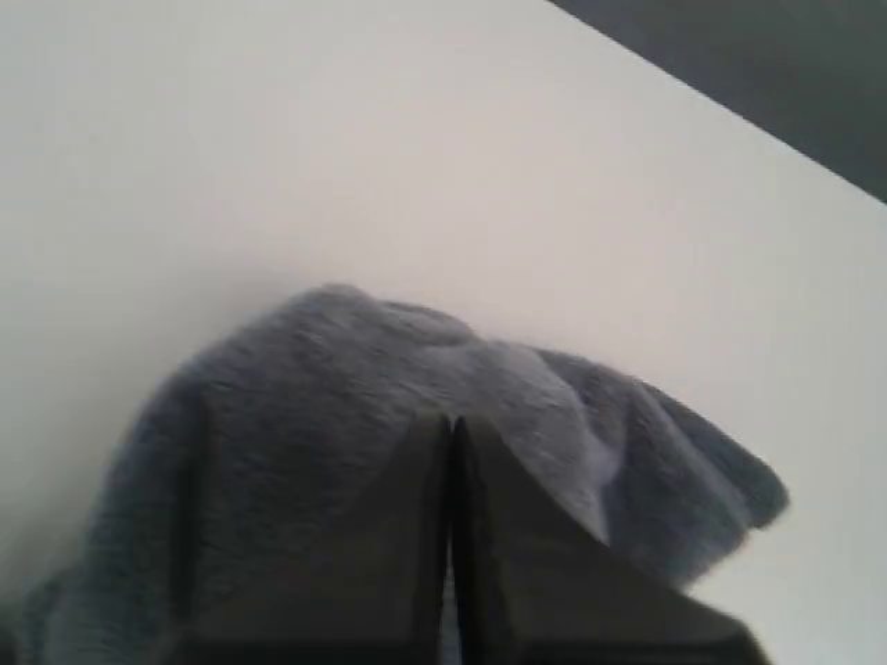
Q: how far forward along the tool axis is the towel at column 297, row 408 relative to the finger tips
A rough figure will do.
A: ~2 in
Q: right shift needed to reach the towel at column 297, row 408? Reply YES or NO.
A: NO
